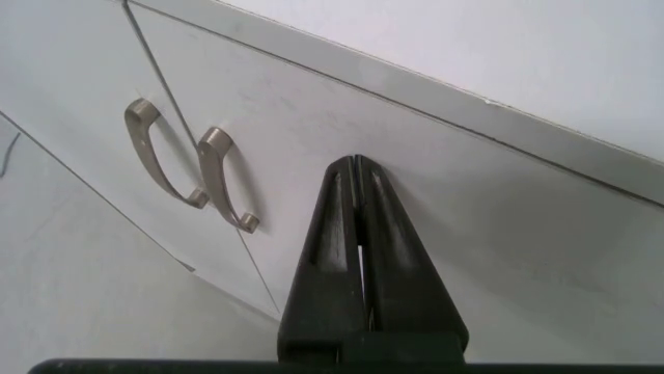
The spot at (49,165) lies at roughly 118 centimeters from the camera.
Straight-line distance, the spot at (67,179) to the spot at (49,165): 11 centimeters.
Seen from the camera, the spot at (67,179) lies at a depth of 115 centimeters.
